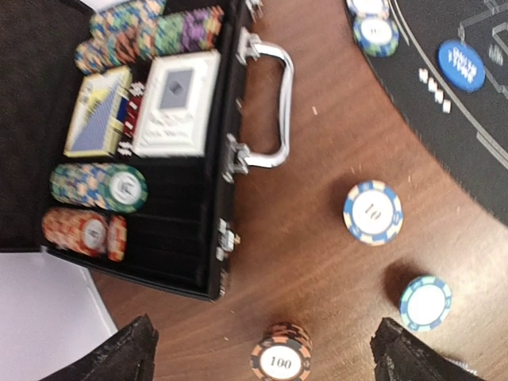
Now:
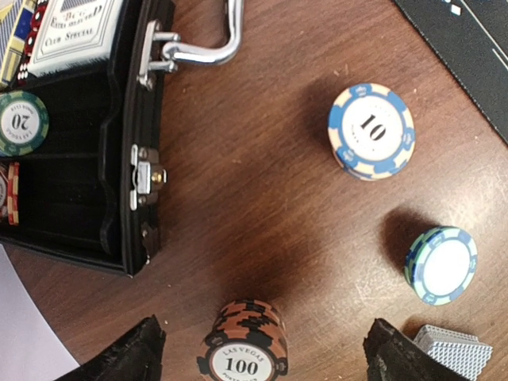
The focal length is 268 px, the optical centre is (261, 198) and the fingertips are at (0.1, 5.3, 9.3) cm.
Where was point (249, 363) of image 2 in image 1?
[286, 361]
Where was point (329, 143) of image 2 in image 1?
[344, 222]
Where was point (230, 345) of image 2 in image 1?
[275, 347]
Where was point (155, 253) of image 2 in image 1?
[227, 289]
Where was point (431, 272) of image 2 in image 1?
[413, 307]
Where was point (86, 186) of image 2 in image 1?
[177, 239]
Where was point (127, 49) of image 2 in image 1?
[216, 156]
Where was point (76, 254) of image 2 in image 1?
[173, 285]
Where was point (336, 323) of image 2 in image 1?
[348, 344]
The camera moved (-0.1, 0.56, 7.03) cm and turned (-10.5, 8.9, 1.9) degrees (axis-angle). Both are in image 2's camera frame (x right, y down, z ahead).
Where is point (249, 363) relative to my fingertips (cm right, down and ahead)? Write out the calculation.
In image 1: (286, 361)
Lens distortion: too large to triangulate
Depth by eye ~ 9.9 cm
Right of the camera ~ -0.5 cm
Down from the camera ~ 7.0 cm
From the fingertips = (right, down, depth) - fingertips = (-0.5, 7.0, 9.9) - (0.1, 5.3, 9.3) = (-0.6, 1.7, 0.6) cm
Between the fingers? maybe
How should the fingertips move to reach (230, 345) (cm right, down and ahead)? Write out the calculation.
In image 1: (275, 347)
Lens distortion: too large to triangulate
Depth by eye ~ 9.8 cm
Right of the camera ~ -1.2 cm
Down from the camera ~ 6.0 cm
From the fingertips = (right, down, depth) - fingertips = (-1.2, 6.0, 9.8) - (0.1, 5.3, 9.3) = (-1.3, 0.7, 0.5) cm
Between the fingers? yes
